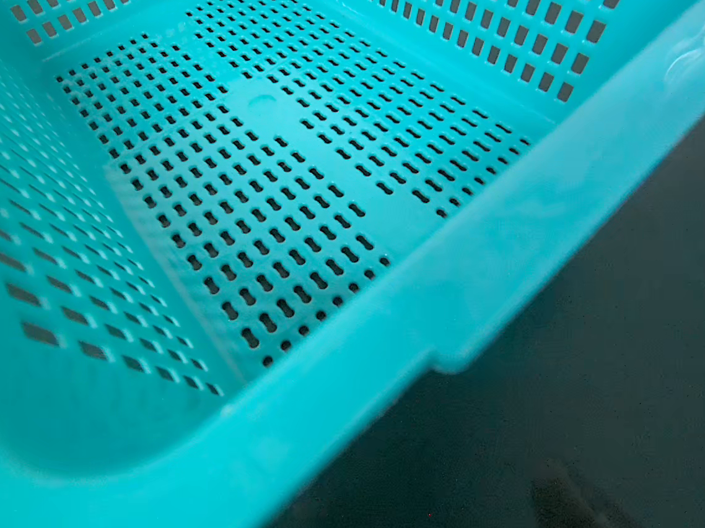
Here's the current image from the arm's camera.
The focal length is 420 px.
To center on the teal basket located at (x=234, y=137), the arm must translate left.
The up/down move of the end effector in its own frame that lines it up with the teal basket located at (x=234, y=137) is 1.3 inches up.
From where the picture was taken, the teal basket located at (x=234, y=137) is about 9.2 inches away.
